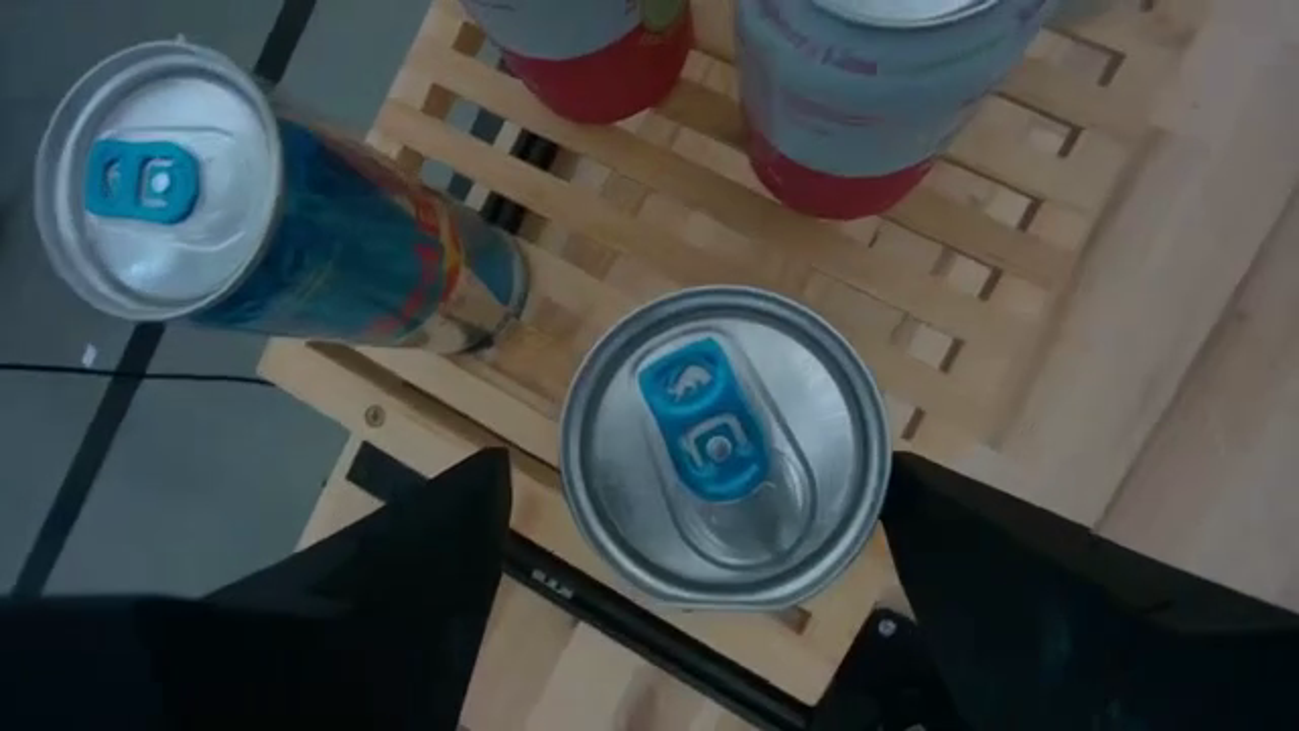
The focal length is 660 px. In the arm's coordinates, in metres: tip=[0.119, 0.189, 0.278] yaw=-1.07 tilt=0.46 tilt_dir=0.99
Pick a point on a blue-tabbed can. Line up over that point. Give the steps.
Blue-tabbed can: pixel (725, 447)
Going straight down, the gripper lands at: (714, 486)
Gap right in the picture ≈ 0.003 m
Gap up in the picture ≈ 0.007 m
Picture right, in the arm's axes = (cos(yaw), sin(yaw)) = (cos(-1.07), sin(-1.07)) = (0.480, -0.877)
Picture up, in the arm's axes = (-sin(yaw), cos(yaw)) = (0.877, 0.480)
Move = gap right × picture right + gap up × picture up = 0.003 × (0.480, -0.877) + 0.007 × (0.877, 0.480) = (0.008, 0.001) m
Target = tip + move = (0.119, 0.189) + (0.008, 0.001) = (0.127, 0.190) m
Distance to move = √(0.008² + 0.001²) = 0.008 m
Lined up already (within 0.02 m)? 0.008 < 0.02, so yes
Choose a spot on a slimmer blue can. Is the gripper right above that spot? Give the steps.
Slimmer blue can: pixel (266, 204)
Going straight down, the gripper lands at: (714, 486)
Gap right in the picture ≈ -0.080 m
Gap up in the picture ≈ 0.051 m
Picture right, in the arm's axes = (cos(yaw), sin(yaw)) = (cos(-1.07), sin(-1.07)) = (0.480, -0.877)
Picture up, in the arm's axes = (-sin(yaw), cos(yaw)) = (0.877, 0.480)
Move = gap right × picture right + gap up × picture up = -0.080 × (0.480, -0.877) + 0.051 × (0.877, 0.480) = (0.006, 0.095) m
Target = tip + move = (0.119, 0.189) + (0.006, 0.095) = (0.125, 0.284) m
Distance to move = √(0.006² + 0.095²) = 0.095 m
Lined up (within 0.02 m)? 0.095 ≥ 0.02, so no
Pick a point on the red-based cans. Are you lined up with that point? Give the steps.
Red-based cans: pixel (853, 102)
Going straight down, the gripper lands at: (714, 486)
Gap right in the picture ≈ 0.025 m
Gap up in the picture ≈ 0.075 m
Picture right, in the arm's axes = (cos(yaw), sin(yaw)) = (cos(-1.07), sin(-1.07)) = (0.480, -0.877)
Picture up, in the arm's axes = (-sin(yaw), cos(yaw)) = (0.877, 0.480)
Move = gap right × picture right + gap up × picture up = 0.025 × (0.480, -0.877) + 0.075 × (0.877, 0.480) = (0.078, 0.014) m
Target = tip + move = (0.119, 0.189) + (0.078, 0.014) = (0.197, 0.203) m
Distance to move = √(0.078² + 0.014²) = 0.079 m
Lined up (within 0.02 m)? 0.079 ≥ 0.02, so no
